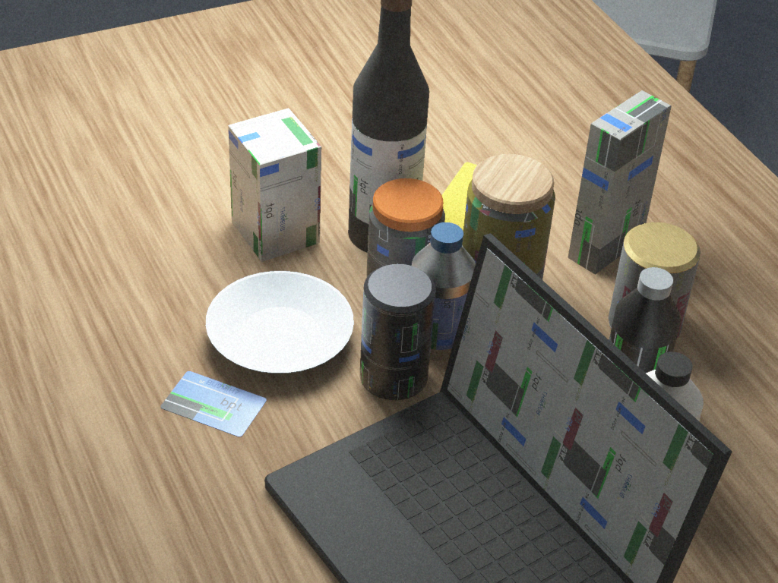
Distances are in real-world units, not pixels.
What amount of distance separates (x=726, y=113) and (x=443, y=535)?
7.570 ft

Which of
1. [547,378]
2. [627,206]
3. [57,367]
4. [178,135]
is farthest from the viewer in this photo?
[178,135]

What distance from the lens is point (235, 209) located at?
5.052 ft

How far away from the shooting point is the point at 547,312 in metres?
1.222

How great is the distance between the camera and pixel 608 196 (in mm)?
1456

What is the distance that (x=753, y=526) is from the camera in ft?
4.221

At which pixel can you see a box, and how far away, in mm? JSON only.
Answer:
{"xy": [618, 178], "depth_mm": 1447}

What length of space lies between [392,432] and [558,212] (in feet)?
1.283

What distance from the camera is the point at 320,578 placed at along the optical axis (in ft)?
4.014

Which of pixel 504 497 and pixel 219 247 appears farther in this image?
pixel 219 247

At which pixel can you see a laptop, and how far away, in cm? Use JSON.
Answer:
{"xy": [513, 459], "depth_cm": 130.7}

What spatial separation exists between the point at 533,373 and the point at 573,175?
0.453 metres

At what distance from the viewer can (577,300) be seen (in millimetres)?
1495

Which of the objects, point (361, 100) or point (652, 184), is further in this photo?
point (652, 184)

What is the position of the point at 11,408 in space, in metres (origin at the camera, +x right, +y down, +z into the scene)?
(-0.352, 0.109, 1.349)

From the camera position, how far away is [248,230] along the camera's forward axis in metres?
1.521

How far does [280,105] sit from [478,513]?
0.654m

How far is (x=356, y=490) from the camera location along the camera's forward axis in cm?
128.1

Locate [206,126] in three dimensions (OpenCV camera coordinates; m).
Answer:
(-0.213, -0.193, 1.689)
